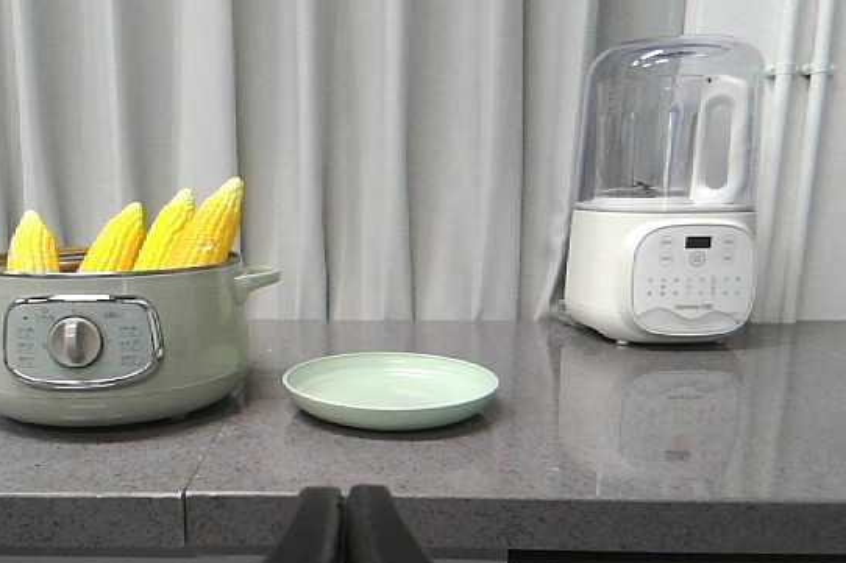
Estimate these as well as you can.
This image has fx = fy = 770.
The horizontal direction the cream plate at pixel 386,390 must move in the image to reach the white blender is right.
In terms of distance from the viewer, the pot at pixel 74,350 is, compared with the white blender, closer.
Which way the white blender moves to reach the corn, left or right in the image: left.
Along the image's vertical axis, the corn is displaced from the cream plate at pixel 386,390 in this direction: up.
Sliding the cream plate at pixel 386,390 over to the white blender would move it in the image in this vertical direction: up.
Given the location of the pot at pixel 74,350, the move that brings the cream plate at pixel 386,390 there in camera terms is 24.9 cm left, 4.0 cm up and 15.8 cm back.
